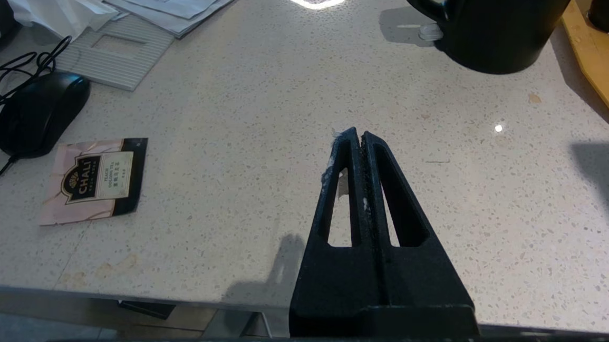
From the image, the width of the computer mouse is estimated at 0.065 m.
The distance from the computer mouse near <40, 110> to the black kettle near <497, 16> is 0.507 m.
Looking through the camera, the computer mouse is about 0.367 m away.
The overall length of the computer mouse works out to 0.110 m.
